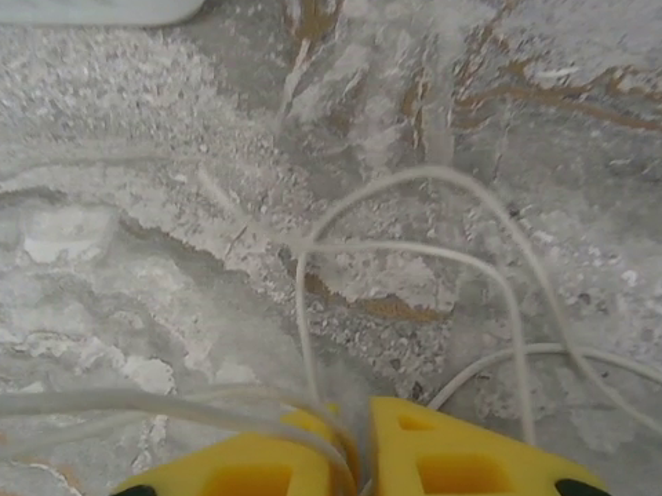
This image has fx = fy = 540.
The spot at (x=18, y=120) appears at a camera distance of 146 mm.
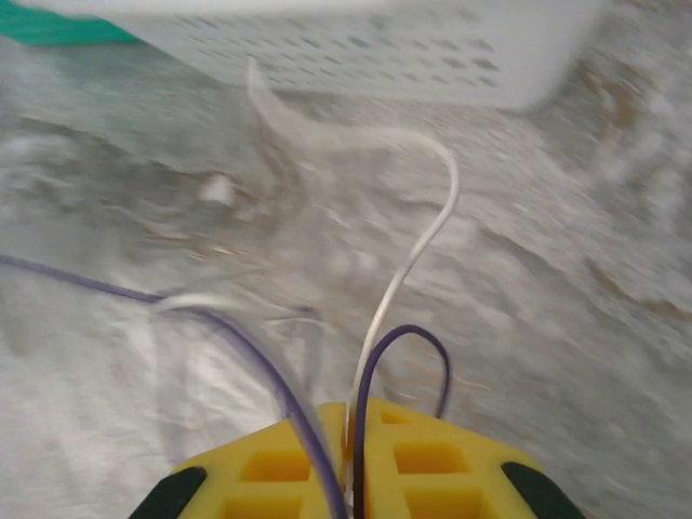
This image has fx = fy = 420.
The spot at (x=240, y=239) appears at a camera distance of 222 mm.
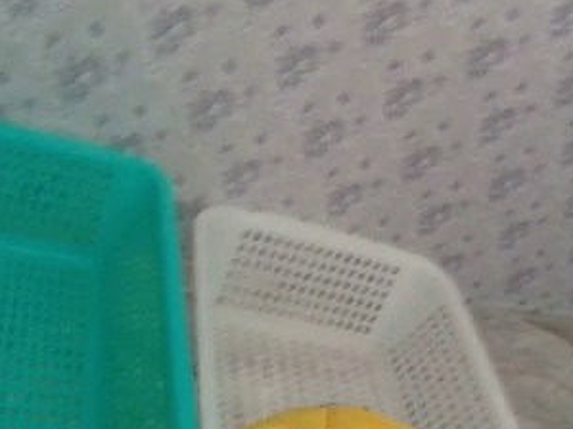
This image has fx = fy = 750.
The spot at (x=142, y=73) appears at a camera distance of 636 mm.
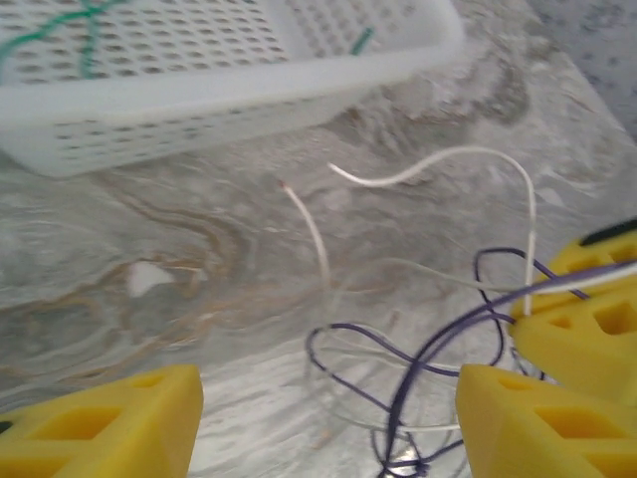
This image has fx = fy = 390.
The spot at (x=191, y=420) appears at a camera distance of 89 mm.
